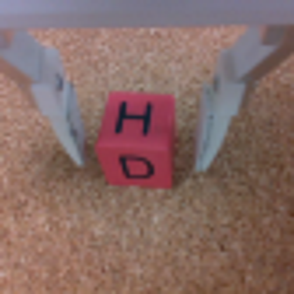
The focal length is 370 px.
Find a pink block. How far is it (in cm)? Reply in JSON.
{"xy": [134, 145], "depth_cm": 16.4}
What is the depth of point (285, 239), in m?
0.17
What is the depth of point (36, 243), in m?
0.18
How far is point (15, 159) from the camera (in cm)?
21.6
